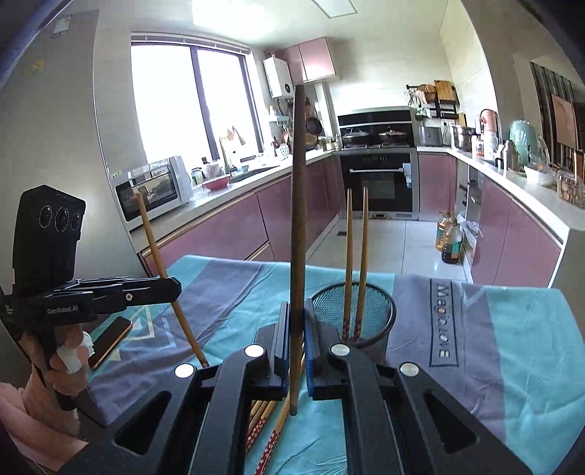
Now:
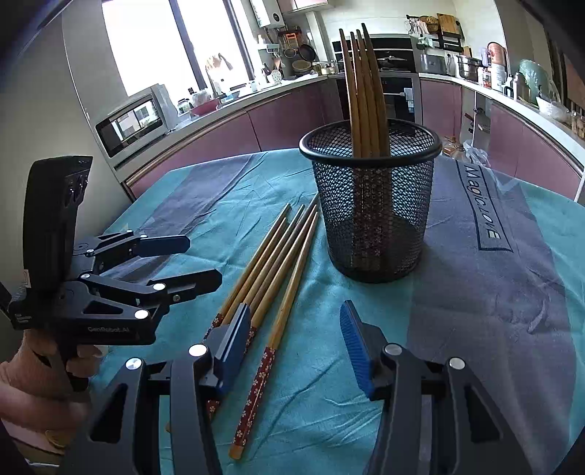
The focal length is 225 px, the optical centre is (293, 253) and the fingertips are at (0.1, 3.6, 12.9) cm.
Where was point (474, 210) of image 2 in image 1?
[433, 333]
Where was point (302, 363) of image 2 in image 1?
[296, 440]
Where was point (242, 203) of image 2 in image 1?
[254, 316]
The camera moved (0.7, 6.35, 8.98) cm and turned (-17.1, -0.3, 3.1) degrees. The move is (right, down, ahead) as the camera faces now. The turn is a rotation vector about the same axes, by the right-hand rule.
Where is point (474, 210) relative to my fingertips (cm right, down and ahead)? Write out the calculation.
Match in image 1: (433, 333)
Lens distortion: too large to triangulate
Depth by eye ≈ 17.3 cm
Right of the camera ≈ 18.7 cm
Down from the camera ≈ -4.4 cm
Offset = (right, down, depth) − fingertips = (18.7, -4.4, 17.3) − (0.1, 3.6, 12.9) = (18.6, -8.0, 4.4) cm
Is that point where the fingertips would close? no
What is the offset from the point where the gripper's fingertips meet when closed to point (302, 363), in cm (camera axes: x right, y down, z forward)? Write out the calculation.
Match in image 1: (296, 440)
Lens distortion: too large to triangulate
Depth by eye ≈ 13.2 cm
Right of the camera ≈ 0.6 cm
Down from the camera ≈ 7.0 cm
Offset = (right, down, depth) − fingertips = (0.6, 7.0, 13.2) − (0.1, 3.6, 12.9) = (0.5, 3.4, 0.3) cm
Is that point where the fingertips would close? no
